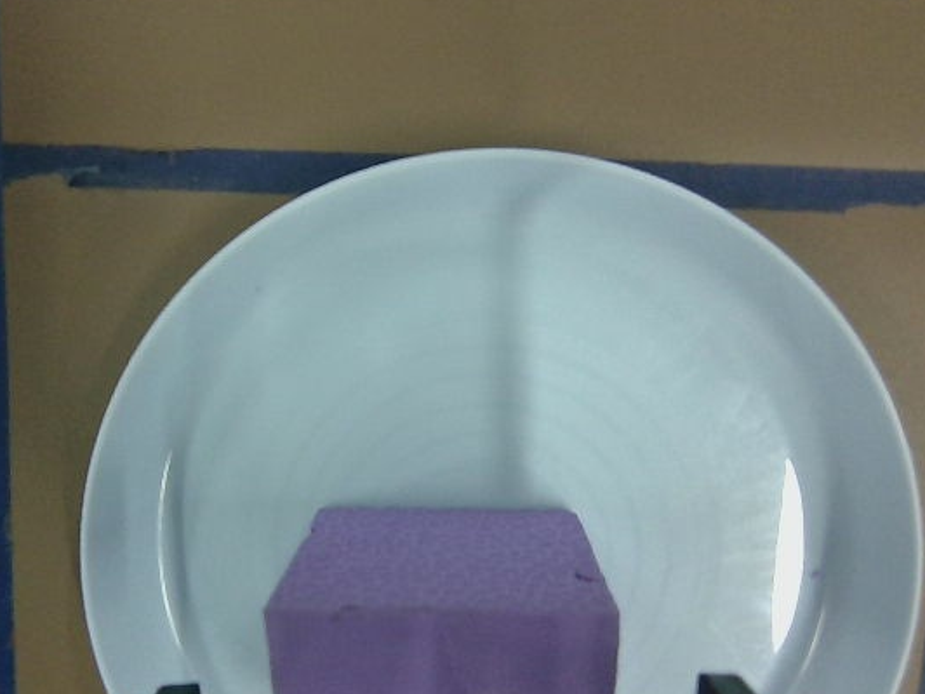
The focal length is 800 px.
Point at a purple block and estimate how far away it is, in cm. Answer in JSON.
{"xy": [442, 665], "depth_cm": 14.1}
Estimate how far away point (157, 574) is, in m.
0.20
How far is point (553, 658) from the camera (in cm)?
13.9
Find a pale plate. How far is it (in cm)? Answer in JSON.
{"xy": [520, 336], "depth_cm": 19.2}
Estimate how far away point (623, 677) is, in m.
0.20
